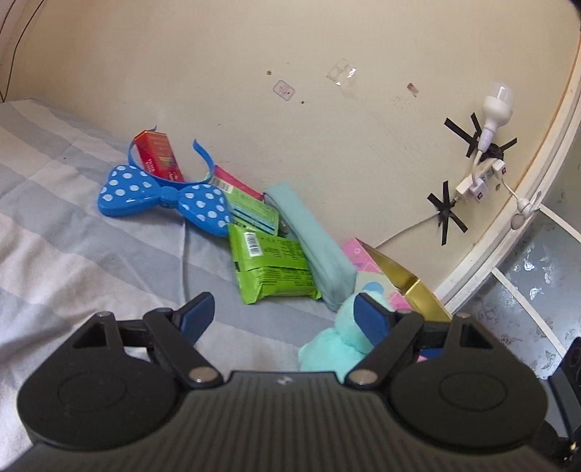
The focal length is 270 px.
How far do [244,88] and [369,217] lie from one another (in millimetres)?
363

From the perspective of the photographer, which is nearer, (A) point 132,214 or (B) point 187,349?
(B) point 187,349

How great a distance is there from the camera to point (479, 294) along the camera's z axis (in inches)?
26.61

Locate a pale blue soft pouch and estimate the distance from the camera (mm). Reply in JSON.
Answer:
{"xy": [316, 247], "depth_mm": 333}

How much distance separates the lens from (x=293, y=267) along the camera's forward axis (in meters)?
0.324

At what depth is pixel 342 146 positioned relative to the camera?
1.539ft

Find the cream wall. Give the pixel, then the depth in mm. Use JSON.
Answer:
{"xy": [327, 109], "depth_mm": 427}

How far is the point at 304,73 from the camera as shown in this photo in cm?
38.8

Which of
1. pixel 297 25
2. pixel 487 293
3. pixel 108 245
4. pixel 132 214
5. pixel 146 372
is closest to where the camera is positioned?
pixel 146 372

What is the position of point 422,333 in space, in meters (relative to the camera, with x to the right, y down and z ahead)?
(0.051, 0.037, 0.085)

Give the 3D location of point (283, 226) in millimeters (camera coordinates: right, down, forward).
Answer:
(0, -11, 397)

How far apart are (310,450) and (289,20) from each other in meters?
0.482

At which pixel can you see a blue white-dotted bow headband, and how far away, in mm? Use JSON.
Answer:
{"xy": [163, 196], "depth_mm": 268}

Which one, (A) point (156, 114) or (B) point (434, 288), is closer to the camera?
(A) point (156, 114)

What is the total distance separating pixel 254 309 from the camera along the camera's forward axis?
0.864ft

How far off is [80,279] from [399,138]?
1.788 feet

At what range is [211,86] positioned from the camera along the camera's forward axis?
374mm

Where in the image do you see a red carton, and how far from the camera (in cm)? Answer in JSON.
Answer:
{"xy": [157, 156], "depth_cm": 31.0}

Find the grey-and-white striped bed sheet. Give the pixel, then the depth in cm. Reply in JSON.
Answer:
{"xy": [90, 247], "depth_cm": 18.1}

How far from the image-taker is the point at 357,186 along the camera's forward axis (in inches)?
20.39

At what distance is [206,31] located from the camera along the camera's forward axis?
12.66 inches

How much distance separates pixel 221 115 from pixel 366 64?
268mm
